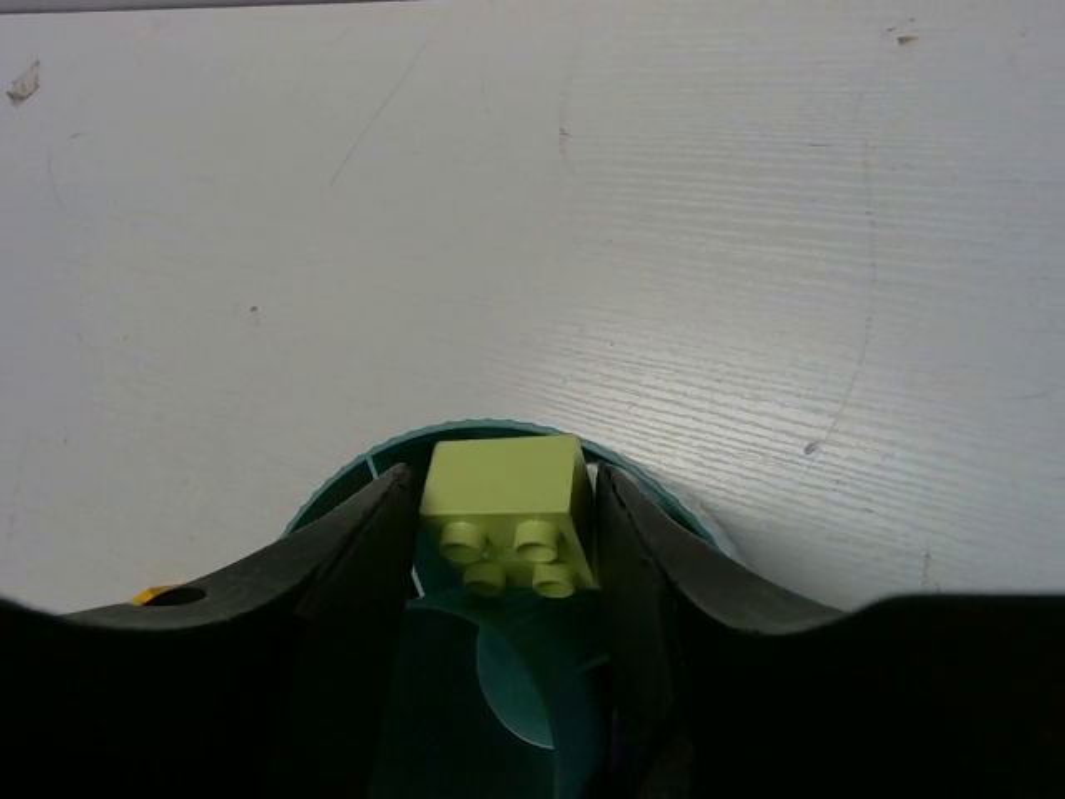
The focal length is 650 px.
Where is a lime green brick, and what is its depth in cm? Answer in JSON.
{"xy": [505, 500], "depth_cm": 13.1}
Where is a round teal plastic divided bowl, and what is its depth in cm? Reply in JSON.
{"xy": [496, 711], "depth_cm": 21.5}
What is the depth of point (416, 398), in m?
0.288
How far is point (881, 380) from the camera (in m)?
0.226
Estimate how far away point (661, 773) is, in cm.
7.9
